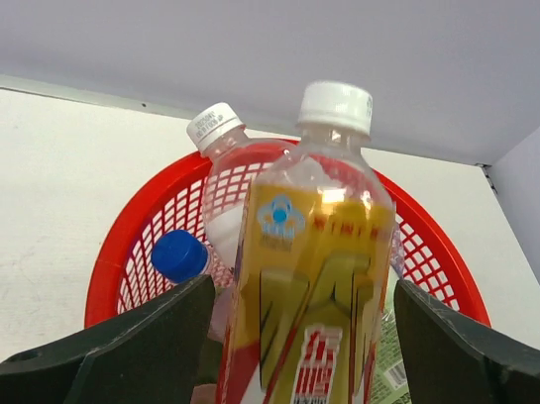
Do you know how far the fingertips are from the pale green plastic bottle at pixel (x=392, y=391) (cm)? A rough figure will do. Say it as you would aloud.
eleven centimetres
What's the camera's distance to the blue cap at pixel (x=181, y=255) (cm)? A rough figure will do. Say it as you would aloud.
twenty-two centimetres
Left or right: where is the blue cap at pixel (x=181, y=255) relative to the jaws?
left
